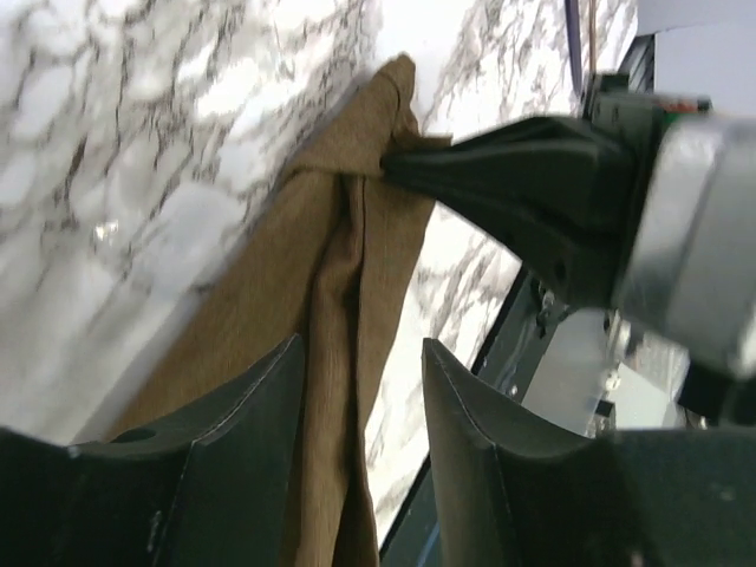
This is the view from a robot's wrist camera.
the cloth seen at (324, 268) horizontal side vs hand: left
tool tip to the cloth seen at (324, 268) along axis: 55 millimeters
